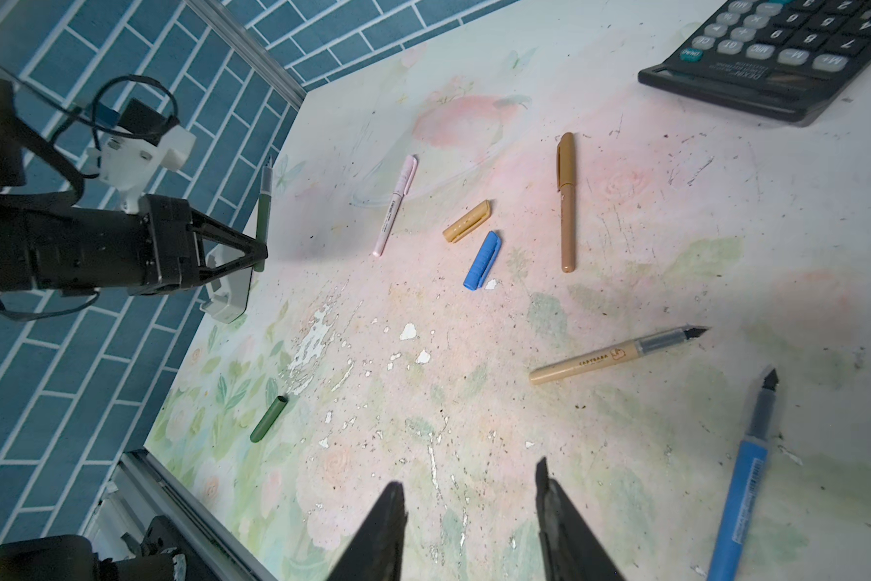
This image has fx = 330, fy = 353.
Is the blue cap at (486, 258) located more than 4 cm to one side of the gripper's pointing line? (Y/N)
N

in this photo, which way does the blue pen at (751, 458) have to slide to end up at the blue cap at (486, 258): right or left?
left

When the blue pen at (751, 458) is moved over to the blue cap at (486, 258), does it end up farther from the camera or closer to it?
farther

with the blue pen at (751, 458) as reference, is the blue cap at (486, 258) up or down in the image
up

